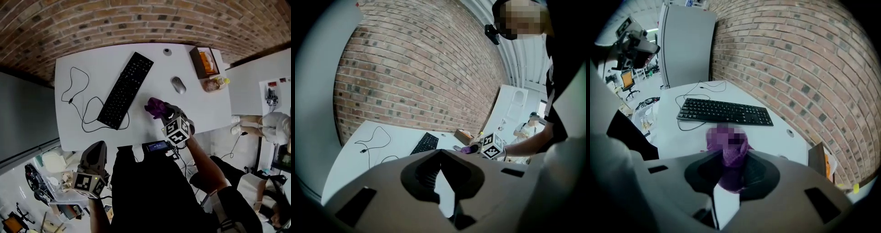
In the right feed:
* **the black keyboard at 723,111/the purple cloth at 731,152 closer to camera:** purple cloth
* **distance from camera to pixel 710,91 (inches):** 18.0
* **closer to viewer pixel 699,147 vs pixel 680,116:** pixel 699,147
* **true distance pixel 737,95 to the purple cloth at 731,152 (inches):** 17.5
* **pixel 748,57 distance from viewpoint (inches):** 17.0
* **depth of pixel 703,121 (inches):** 10.0
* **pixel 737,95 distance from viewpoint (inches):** 19.3
